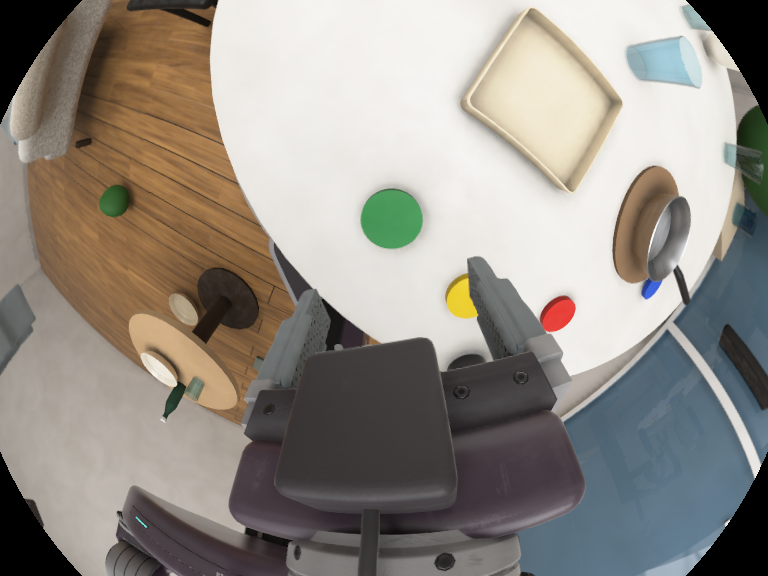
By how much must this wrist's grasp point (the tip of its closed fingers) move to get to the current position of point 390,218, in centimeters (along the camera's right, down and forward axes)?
(0.1, -8.0, 11.4)

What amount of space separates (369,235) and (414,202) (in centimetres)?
6.4

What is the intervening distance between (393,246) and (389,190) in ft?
0.218

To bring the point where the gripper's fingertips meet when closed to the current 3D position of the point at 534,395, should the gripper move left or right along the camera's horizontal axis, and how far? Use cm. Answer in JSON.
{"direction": "right", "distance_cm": 3.4}

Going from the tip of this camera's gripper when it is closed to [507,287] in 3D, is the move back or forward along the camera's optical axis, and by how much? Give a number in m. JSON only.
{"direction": "back", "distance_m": 0.048}

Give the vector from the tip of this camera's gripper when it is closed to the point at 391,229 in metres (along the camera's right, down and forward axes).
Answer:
(0.002, -0.069, 0.122)

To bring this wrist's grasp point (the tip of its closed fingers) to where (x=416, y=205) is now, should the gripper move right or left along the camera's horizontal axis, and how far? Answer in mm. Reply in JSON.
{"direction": "right", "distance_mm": 29}

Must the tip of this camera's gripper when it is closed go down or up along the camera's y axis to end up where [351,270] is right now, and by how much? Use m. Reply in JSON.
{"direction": "up", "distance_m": 0.025}

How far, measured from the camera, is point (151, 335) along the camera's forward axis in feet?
2.298

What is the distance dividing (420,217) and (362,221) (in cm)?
6.5

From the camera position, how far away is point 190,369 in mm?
794

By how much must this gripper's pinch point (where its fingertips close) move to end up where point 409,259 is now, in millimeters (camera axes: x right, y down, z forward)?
(26, -38, 155)

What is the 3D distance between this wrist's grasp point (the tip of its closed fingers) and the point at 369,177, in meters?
0.161

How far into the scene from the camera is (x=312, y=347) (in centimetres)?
13.2

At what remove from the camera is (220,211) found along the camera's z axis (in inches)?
39.58

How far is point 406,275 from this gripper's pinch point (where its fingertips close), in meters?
0.171

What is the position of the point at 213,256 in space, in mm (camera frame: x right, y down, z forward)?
(-922, -170, 1138)

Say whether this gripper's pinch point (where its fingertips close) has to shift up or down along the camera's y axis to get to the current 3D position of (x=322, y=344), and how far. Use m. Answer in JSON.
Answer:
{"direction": "down", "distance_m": 0.031}

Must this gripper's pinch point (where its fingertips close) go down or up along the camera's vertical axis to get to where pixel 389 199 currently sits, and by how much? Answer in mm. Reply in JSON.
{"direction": "up", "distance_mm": 98}

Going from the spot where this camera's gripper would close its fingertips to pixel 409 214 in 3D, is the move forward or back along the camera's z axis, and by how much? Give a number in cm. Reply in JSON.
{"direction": "forward", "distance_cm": 11.2}
